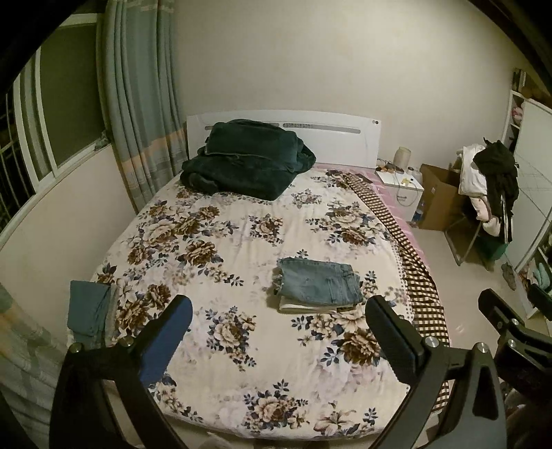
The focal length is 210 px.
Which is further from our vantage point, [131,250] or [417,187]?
[417,187]

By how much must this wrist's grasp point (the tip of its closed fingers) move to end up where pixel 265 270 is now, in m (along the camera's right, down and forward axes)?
(-0.048, 0.148, 0.870)

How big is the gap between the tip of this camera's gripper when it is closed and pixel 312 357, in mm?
714

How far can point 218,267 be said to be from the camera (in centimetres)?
100.7

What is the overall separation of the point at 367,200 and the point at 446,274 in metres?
1.17

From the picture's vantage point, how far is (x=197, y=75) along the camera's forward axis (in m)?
1.59

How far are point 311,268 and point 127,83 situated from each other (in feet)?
5.97

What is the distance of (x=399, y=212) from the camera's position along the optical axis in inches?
53.52

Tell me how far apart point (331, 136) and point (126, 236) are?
1.93 meters

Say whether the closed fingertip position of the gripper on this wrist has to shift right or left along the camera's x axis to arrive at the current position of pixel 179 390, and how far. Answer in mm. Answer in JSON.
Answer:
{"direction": "left", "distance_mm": 363}

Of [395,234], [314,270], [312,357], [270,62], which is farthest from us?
[270,62]

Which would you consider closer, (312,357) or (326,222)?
(312,357)

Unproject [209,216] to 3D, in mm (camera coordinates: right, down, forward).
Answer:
(-422, -105, 1302)

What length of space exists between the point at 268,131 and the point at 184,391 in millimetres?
1856

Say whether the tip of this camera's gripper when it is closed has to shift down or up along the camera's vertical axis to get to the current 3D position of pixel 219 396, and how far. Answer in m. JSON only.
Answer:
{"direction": "down", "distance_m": 0.560}

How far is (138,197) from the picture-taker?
1536mm

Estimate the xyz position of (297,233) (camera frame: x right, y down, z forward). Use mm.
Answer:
(128, 3, 1197)

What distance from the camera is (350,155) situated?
75.51 inches

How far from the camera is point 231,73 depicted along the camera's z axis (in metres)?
1.58

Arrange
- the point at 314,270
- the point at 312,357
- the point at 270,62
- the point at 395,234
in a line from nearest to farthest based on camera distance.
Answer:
the point at 312,357
the point at 314,270
the point at 395,234
the point at 270,62

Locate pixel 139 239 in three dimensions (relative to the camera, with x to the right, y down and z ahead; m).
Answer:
(-0.852, 0.044, 1.129)

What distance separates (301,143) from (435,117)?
1552 mm

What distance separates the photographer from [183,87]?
1666mm

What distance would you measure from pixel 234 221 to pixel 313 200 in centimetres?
57.4

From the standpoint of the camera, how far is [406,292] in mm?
846

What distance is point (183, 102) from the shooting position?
70.26 inches

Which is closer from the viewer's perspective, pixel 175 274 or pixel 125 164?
pixel 175 274
